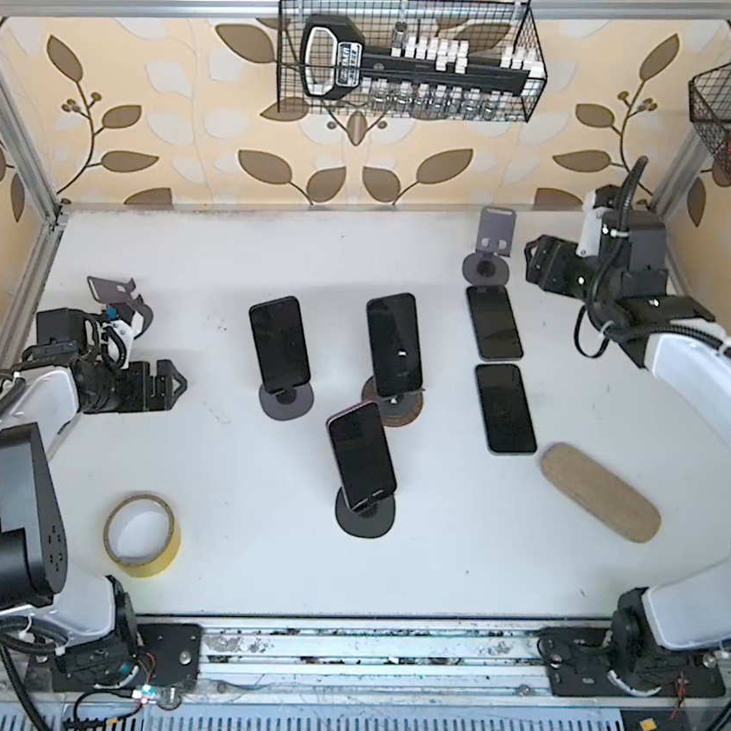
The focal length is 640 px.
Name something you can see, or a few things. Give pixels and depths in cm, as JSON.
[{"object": "black smartphone", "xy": [495, 325], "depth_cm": 105.8}, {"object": "black smartphone", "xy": [361, 451], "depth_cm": 78.4}, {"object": "wooden base phone stand", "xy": [400, 410], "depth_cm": 96.4}, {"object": "black smartphone", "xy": [280, 323], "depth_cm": 87.5}, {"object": "black smartphone", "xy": [390, 318], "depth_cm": 88.0}]
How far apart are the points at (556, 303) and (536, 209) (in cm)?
25.6
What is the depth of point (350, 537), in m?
0.846
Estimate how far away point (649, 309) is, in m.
0.642
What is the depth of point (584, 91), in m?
1.064
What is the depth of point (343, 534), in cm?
85.0
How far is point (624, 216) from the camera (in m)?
0.662
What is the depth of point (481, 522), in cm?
86.7
